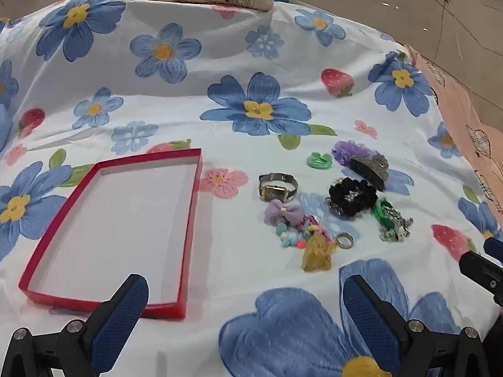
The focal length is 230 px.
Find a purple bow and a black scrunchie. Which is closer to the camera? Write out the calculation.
Purple bow: pixel (293, 213), depth ≈ 28.1 cm
Black scrunchie: pixel (366, 199), depth ≈ 31.2 cm
Comparison: 28.1 < 31.2
Closer: purple bow
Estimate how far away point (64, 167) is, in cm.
36.9
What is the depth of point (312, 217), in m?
0.295
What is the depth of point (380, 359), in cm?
6.5
